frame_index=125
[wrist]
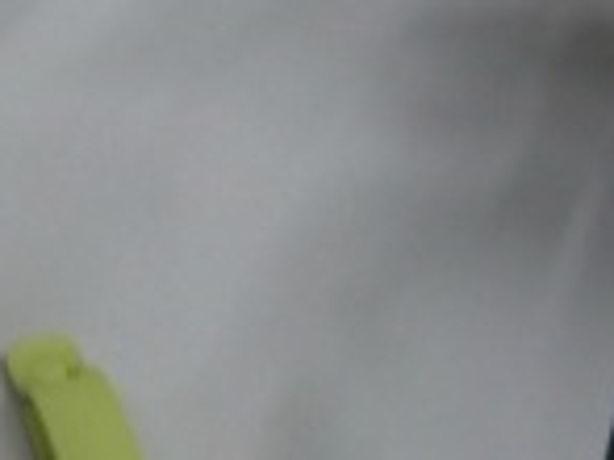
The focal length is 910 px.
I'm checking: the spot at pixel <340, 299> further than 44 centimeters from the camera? no
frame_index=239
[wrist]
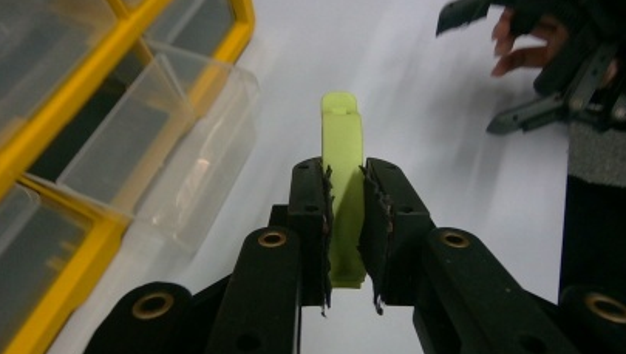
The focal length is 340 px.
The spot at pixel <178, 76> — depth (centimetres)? 25.8 centimeters
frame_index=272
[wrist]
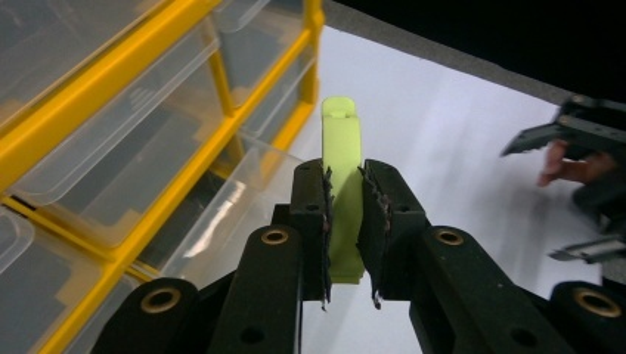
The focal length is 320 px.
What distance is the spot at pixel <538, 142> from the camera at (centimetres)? 25.2 centimeters
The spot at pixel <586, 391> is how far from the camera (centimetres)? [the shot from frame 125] 19.2 centimeters
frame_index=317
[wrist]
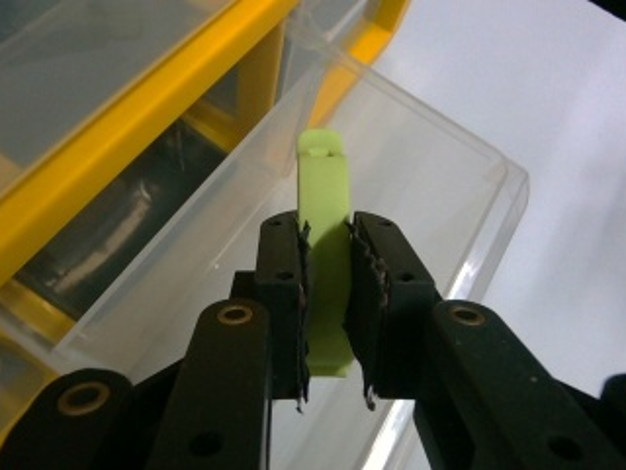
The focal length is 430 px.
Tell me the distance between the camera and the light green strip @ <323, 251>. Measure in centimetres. 9.4 centimeters
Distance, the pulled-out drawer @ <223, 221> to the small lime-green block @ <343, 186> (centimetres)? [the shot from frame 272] 19.2 centimeters
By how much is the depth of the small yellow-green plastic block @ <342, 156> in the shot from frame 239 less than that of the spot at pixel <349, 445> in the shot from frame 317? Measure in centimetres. 9.3 centimeters
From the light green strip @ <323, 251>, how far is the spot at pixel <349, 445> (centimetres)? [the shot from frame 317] 13.0 centimeters
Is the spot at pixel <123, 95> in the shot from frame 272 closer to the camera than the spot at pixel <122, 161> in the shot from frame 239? yes
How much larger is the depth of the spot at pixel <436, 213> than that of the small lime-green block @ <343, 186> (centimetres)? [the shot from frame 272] 24.3 centimeters
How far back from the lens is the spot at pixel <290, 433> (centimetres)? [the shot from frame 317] 18.5 centimeters
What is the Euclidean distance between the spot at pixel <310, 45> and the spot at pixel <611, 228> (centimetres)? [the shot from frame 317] 22.7 centimeters
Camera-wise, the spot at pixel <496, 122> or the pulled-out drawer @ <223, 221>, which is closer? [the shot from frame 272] the pulled-out drawer @ <223, 221>
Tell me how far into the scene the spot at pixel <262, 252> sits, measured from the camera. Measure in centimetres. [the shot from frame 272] 6.6 centimeters
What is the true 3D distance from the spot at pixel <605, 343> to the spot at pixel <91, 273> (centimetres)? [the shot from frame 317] 26.3 centimeters
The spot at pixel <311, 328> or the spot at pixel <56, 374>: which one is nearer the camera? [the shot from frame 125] the spot at pixel <56, 374>
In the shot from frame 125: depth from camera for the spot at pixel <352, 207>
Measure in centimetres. 20.4 centimeters
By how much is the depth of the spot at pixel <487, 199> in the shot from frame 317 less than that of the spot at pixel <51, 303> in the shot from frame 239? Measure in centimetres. 11.1 centimeters
